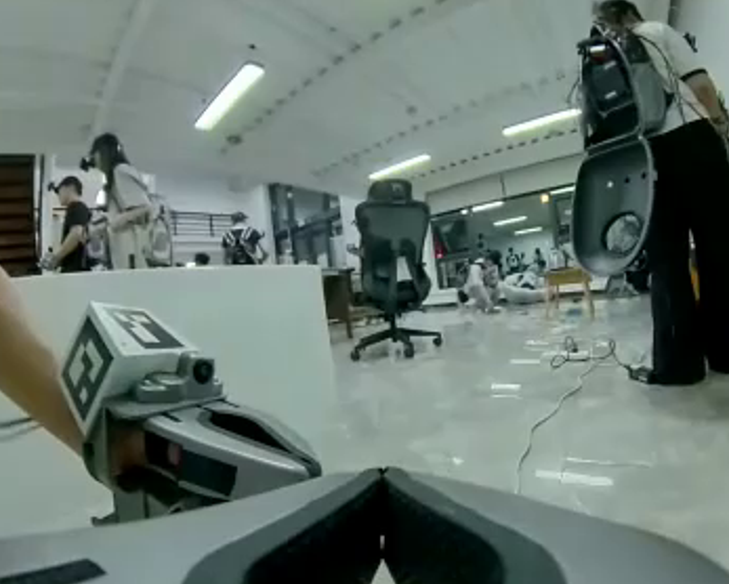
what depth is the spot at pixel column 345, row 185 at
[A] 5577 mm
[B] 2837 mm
[A]
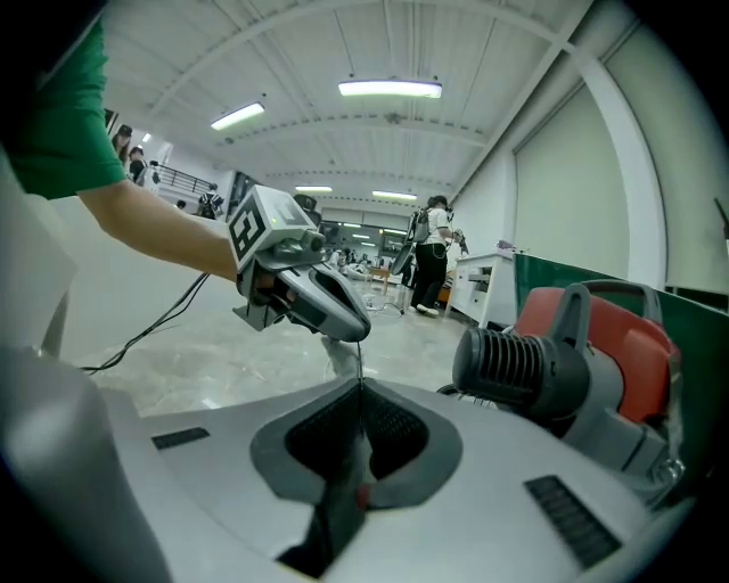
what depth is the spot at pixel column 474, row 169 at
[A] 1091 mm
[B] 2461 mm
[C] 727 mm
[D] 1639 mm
[B]
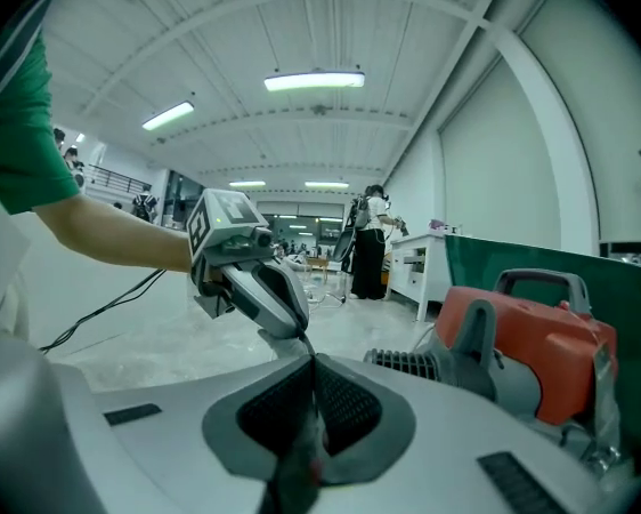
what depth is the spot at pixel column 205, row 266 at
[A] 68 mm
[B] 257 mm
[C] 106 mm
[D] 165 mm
[D]
